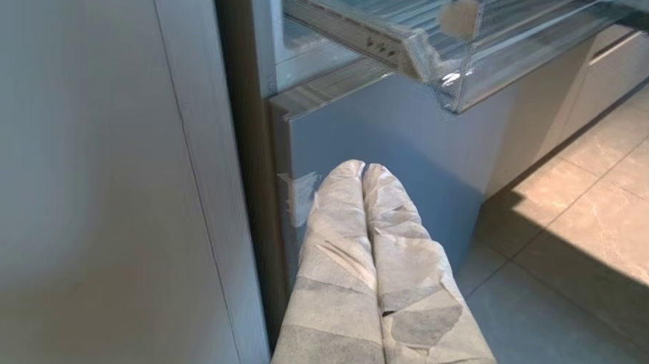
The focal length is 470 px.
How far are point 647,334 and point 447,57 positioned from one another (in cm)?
115.8

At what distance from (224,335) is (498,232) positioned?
994 millimetres

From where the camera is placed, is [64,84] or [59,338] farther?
[59,338]

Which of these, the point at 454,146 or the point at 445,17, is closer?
the point at 445,17

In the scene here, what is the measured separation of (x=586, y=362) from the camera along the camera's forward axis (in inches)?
46.52

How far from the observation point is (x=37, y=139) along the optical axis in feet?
1.53

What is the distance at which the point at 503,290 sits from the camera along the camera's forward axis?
1351 mm

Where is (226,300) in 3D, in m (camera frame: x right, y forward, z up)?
(-0.175, 0.826, -0.210)

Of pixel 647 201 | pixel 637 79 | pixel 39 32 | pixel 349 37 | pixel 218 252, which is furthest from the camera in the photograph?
pixel 637 79

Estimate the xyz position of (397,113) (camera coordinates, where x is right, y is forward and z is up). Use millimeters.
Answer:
(112, 743, 108)

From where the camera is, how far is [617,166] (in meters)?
1.77

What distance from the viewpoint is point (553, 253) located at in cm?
146.0

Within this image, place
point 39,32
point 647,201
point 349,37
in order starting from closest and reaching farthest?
point 39,32 → point 349,37 → point 647,201

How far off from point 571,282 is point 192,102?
125.5 cm

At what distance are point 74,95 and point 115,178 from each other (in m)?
0.11

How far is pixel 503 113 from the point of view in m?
1.04

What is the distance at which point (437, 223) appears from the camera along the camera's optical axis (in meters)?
1.09

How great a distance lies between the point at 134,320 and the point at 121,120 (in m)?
0.33

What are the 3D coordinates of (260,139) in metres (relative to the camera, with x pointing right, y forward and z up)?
(-0.091, 0.675, 0.060)

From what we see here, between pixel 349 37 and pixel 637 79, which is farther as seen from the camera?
pixel 637 79

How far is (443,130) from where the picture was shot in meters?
0.88

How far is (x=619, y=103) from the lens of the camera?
2.08 m

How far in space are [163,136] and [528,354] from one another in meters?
1.08
